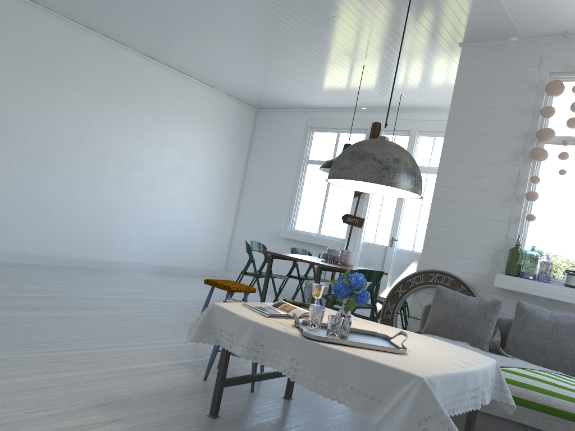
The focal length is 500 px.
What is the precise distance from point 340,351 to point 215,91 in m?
8.15

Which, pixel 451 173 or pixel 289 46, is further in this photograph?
pixel 289 46

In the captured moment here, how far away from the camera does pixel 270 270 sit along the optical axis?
639 centimetres

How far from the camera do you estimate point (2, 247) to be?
711 cm

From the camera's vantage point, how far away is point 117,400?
10.1 feet

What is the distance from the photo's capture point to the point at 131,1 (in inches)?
245

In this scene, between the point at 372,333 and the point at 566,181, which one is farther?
the point at 566,181

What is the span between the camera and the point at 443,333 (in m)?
4.61

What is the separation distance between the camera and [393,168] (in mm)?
2806

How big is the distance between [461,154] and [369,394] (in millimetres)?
3793

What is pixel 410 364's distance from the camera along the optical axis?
2.42 meters

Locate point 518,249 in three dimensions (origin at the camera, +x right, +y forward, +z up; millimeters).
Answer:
(3295, 7101, -356)

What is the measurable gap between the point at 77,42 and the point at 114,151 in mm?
1739

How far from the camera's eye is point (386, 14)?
525cm

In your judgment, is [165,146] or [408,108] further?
[165,146]

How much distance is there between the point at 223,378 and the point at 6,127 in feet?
18.6

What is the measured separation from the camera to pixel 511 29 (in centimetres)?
503

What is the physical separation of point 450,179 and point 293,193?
4.60 m

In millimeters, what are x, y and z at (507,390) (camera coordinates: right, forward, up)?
(1337, 3028, -1012)

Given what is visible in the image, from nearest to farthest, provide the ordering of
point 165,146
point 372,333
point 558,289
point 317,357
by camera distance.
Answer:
point 317,357, point 372,333, point 558,289, point 165,146

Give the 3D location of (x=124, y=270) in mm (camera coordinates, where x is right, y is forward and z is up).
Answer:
(-2850, 8698, -799)

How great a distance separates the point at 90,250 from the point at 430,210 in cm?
552

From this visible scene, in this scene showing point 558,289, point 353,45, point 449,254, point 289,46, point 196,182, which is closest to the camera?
point 558,289
